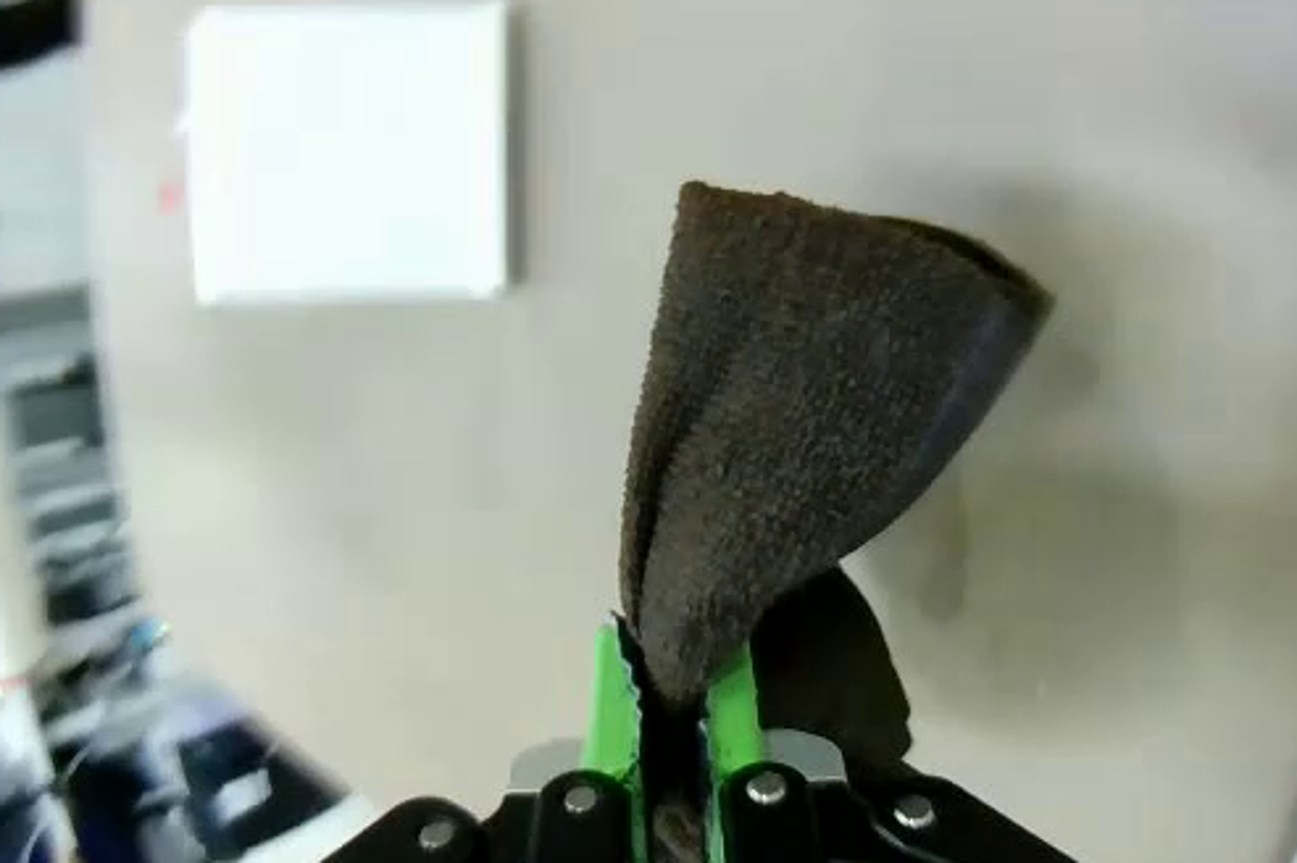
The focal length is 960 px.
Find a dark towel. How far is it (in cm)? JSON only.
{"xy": [832, 345], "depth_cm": 12.5}
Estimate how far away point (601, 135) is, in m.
0.32
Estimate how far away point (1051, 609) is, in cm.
24.8
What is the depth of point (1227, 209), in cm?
20.0
